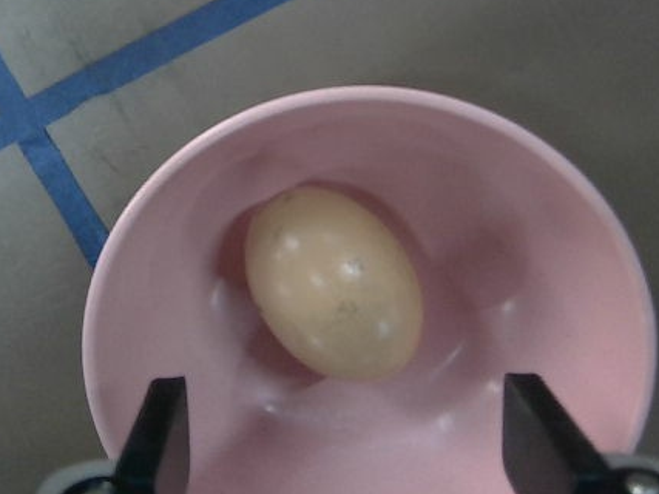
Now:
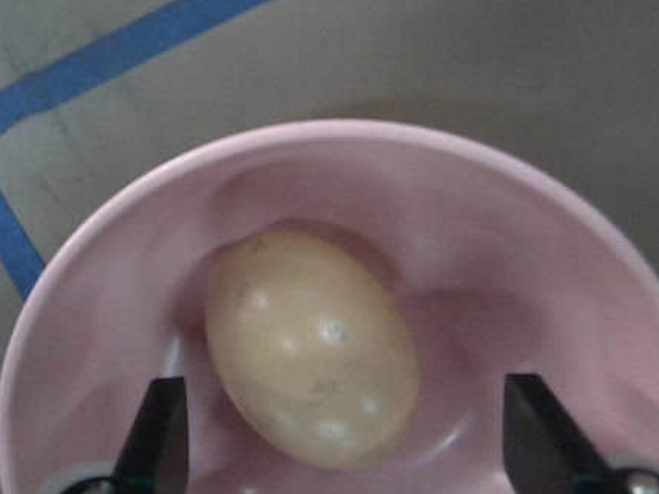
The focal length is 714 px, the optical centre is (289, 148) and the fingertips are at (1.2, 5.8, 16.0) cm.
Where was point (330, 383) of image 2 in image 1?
[351, 304]
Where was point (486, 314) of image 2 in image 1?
[479, 258]
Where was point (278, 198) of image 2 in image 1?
[305, 159]
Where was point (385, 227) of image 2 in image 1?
[394, 182]
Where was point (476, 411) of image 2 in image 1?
[472, 339]
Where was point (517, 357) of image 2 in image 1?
[505, 295]
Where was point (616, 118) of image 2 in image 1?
[585, 90]
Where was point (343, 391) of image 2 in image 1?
[361, 311]
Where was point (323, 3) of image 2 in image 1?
[338, 0]
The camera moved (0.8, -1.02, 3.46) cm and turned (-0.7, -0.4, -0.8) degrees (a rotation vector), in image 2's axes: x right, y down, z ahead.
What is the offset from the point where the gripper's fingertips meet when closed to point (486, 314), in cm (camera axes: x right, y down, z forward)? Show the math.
Match in image 1: (479, 258)
Lens distortion: small
Without the rotation = (479, 258) rotated by (0.7, 0.4, 0.8) degrees = (482, 252)
Disparity in y = 252 - 314 = -62 px
Pixels from centre = 252 - 148 = 104 px
Depth = (focal length × move down - pixels from centre × move ahead) / disparity = (714 × (-1.02) - 104 × 3.46) / (-62) = (-728.28 - 359.84) / (-62) = -1088.12 / (-62) = 17.6 cm
Right of the camera = (x - centre x) × depth / focal length = (486 - 289) × 17.6 / 714 = 4.9 cm
Down from the camera = (y - centre y) × depth / focal length = (314 - 148) × 17.6 / 714 = 4.1 cm
Offset = (right, down, depth) - fingertips = (4.9, 4.1, 17.6) - (1.2, 5.8, 16.0) = (3.7, -1.7, 1.6) cm
Between the fingers? no
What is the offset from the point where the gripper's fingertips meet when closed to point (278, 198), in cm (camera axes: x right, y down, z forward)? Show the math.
Match in image 1: (305, 159)
Lens distortion: small
Without the rotation = (305, 159) rotated by (0.7, 0.4, 0.8) degrees = (310, 151)
Disparity in y = 151 - 198 = -47 px
Pixels from centre = 151 - 148 = 3 px
Depth = (focal length × move down - pixels from centre × move ahead) / disparity = (714 × (-1.02) - 3 × 3.46) / (-47) = (-728.28 - 10.38) / (-47) = -738.66 / (-47) = 15.7 cm
Right of the camera = (x - centre x) × depth / focal length = (278 - 289) × 15.7 / 714 = -0.2 cm
Down from the camera = (y - centre y) × depth / focal length = (198 - 148) × 15.7 / 714 = 1.1 cm
Offset = (right, down, depth) - fingertips = (-0.2, 1.1, 15.7) - (1.2, 5.8, 16.0) = (-1.4, -4.7, -0.3) cm
Between the fingers? no
